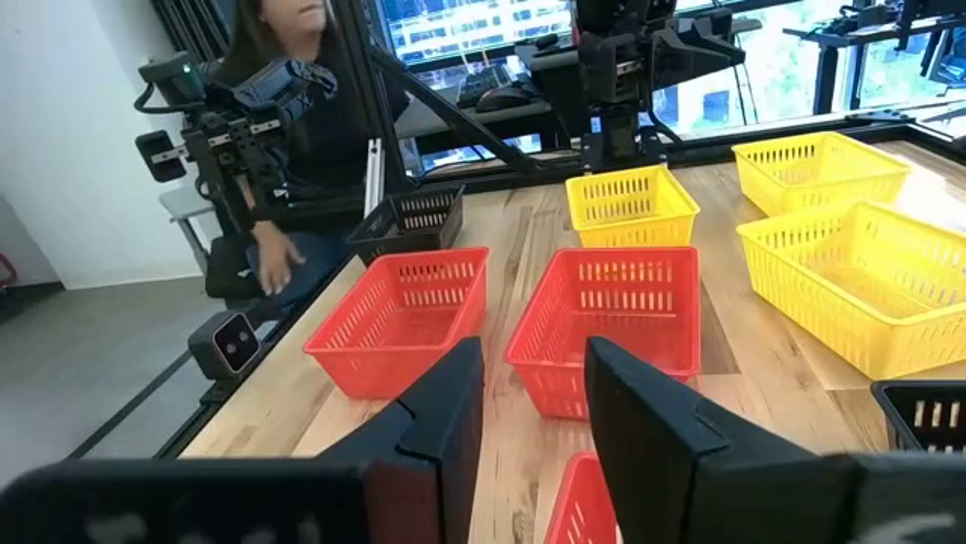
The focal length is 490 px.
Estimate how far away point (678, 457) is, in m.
0.06
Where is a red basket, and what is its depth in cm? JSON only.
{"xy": [411, 310], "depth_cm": 49.2}
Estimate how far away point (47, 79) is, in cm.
202.9
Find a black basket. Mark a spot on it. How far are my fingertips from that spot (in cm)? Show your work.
Where the fingertips would meet: pixel (536, 356), depth ≈ 10.9 cm
Black basket: pixel (420, 234), depth ≈ 56.9 cm
Forward = object depth − fingertip depth = 56.9 − 10.9 = 46.0 cm
Right of the fingertips ≈ -8.9 cm
Down from the fingertips ≈ -6.3 cm
Straight-line distance = √(forward² + right² + down²) = √(46.0² + (-8.9)² + (-6.3)²) = 47.3 cm
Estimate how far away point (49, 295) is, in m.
2.81
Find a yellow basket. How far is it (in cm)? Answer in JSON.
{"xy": [856, 269], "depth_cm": 40.5}
